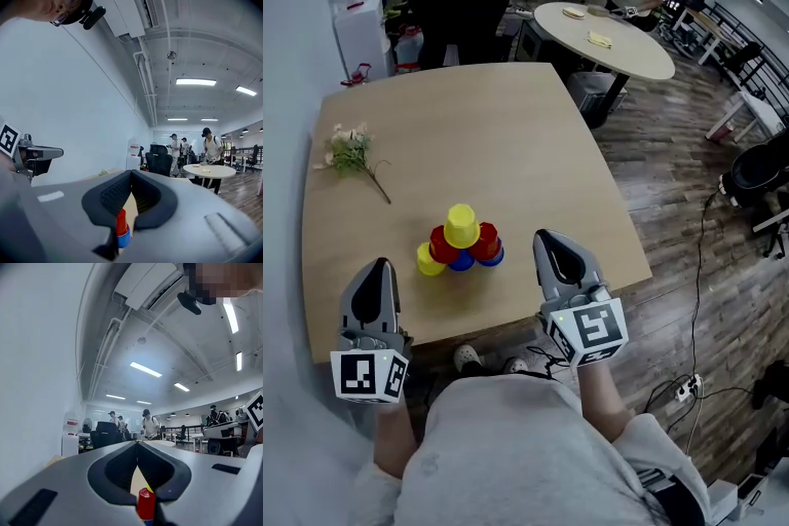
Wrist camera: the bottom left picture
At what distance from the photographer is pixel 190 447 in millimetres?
3111

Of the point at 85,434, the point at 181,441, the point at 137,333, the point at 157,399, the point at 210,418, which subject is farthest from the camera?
the point at 157,399

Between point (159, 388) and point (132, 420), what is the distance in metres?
2.859

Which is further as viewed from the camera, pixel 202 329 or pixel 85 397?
pixel 85 397

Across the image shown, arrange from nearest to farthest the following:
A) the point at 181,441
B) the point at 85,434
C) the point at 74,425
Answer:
the point at 74,425, the point at 85,434, the point at 181,441

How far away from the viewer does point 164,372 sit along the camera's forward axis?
154.21 inches

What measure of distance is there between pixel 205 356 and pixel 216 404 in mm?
3029

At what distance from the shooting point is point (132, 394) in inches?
245.11

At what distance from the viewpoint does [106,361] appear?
7.350 ft

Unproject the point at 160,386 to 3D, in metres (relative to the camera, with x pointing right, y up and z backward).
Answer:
(1.794, 0.530, -5.183)

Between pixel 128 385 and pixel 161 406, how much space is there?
289.2cm

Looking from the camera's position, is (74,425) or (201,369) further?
(201,369)

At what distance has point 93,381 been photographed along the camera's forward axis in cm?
315.6

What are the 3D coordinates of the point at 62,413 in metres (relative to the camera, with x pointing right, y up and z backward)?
(-1.142, -0.296, -1.183)

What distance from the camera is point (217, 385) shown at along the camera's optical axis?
11.257 feet

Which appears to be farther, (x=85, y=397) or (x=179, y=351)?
(x=85, y=397)

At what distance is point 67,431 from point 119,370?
131.46 inches

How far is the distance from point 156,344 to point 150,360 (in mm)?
787

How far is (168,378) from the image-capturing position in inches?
171.00

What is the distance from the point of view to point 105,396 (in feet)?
17.911

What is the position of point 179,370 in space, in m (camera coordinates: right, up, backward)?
(2.240, 1.166, -3.616)

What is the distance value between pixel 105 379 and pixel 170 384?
3860 mm

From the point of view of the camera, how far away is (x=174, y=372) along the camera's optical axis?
3791 mm
